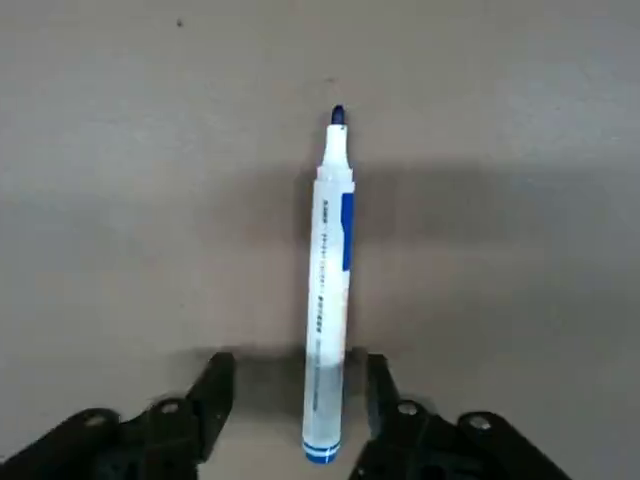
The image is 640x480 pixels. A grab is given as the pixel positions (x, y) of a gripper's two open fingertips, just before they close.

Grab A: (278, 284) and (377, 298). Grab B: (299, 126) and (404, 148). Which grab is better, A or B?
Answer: A

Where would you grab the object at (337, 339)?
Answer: [[280, 290], [376, 294]]

